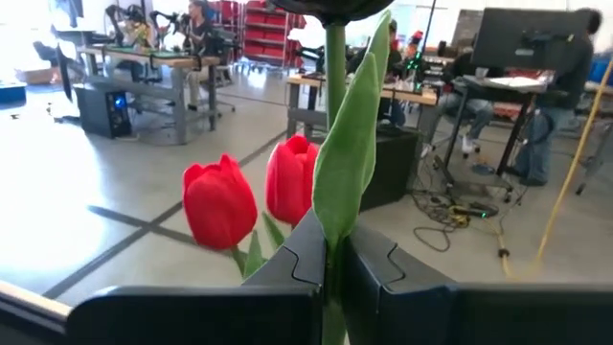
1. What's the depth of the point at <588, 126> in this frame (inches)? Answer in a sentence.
The point at <588, 126> lies at roughly 55.9 inches from the camera.
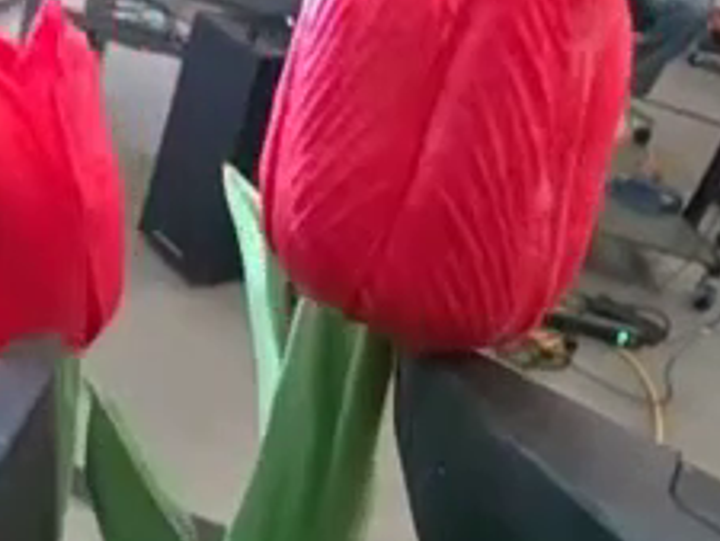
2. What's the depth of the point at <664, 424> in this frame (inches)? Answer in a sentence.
The point at <664, 424> lies at roughly 96.8 inches from the camera.
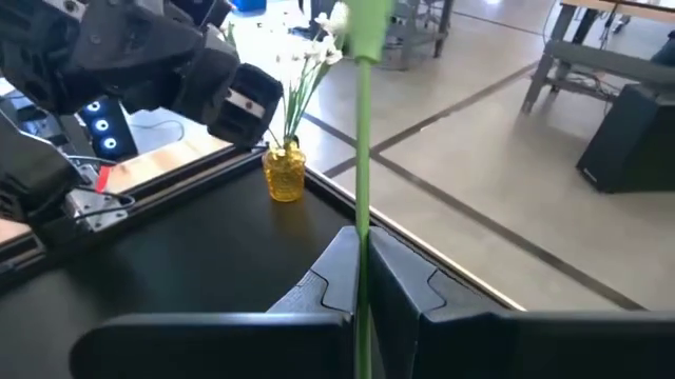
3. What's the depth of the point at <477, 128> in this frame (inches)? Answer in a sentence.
The point at <477, 128> lies at roughly 96.8 inches from the camera.
